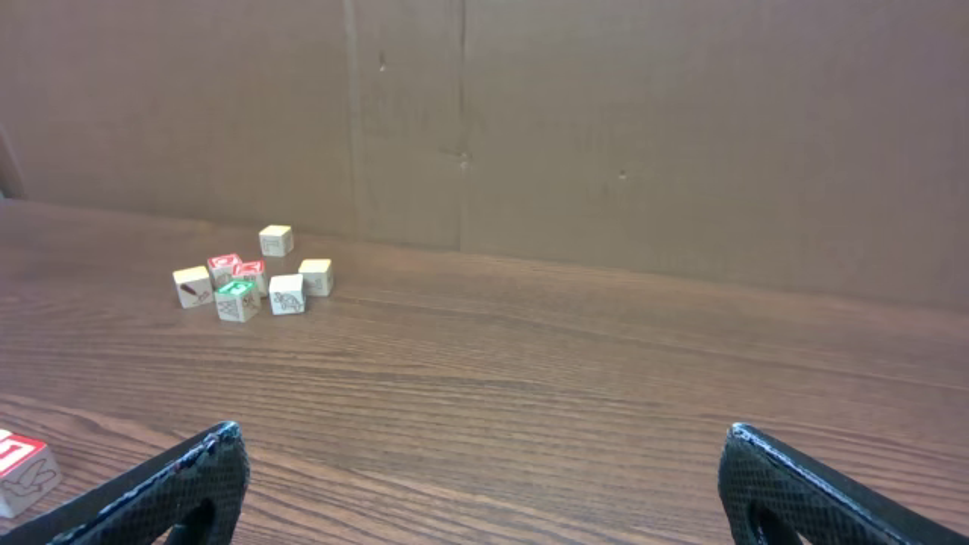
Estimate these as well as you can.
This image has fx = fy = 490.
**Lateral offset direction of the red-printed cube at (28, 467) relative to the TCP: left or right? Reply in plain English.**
In the photo, the red-printed cube at (28, 467) is found to the left of the gripper.

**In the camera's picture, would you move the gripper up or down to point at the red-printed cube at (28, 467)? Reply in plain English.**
Judging by the wrist camera, the tool tip reaches alignment with the red-printed cube at (28, 467) by moving down.

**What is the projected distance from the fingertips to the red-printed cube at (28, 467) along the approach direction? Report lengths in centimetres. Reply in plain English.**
The along-axis distance from the fingertips to the red-printed cube at (28, 467) works out to 13.7 cm.

